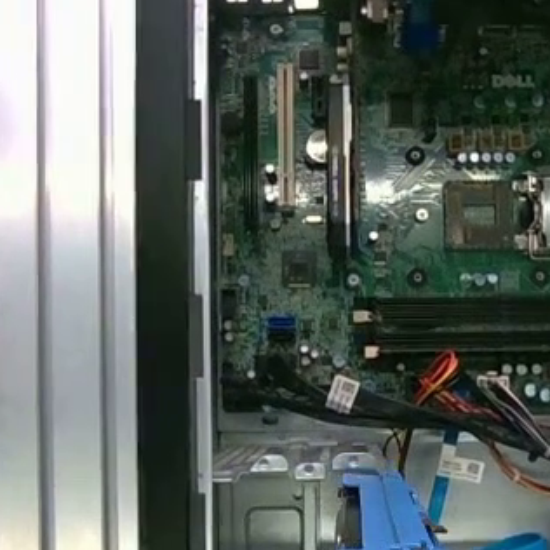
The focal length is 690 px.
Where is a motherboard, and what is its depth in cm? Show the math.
Location: (427, 185)
Edges: (417, 378), (428, 30)
Size in the image = √((428 − 417)² + (378 − 30)²) = 348 px
Actual size ≈ 21.0 cm
Distance = focal length × actual size ÷ size in the image = 690 × 21.0 ÷ 348 = 41.6 cm
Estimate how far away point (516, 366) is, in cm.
41.1
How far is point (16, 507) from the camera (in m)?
0.432
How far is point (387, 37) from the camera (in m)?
0.421
